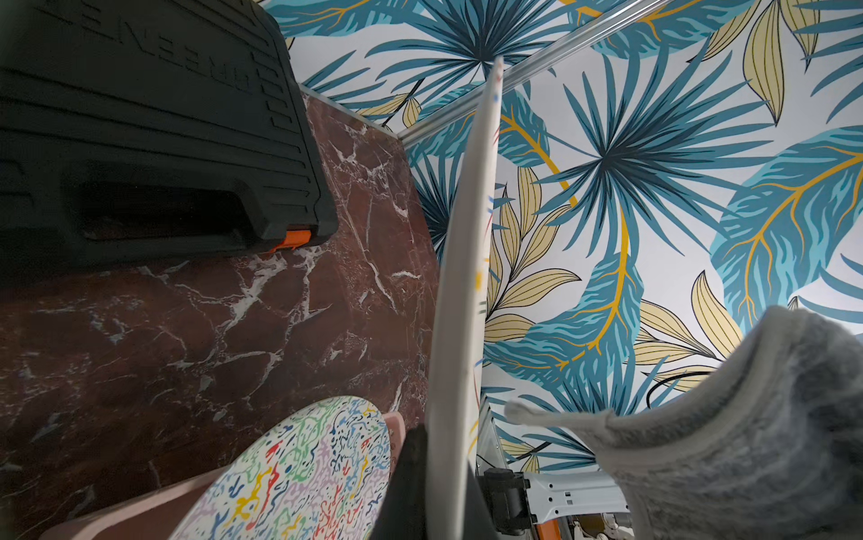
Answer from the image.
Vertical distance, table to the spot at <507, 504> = 5.0 inches
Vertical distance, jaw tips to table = 10.7 inches
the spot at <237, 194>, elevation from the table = 2.8 inches
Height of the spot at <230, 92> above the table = 3.0 inches
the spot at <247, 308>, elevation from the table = 0.0 inches
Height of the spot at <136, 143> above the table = 3.1 inches
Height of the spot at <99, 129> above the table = 3.1 inches
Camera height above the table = 12.8 inches
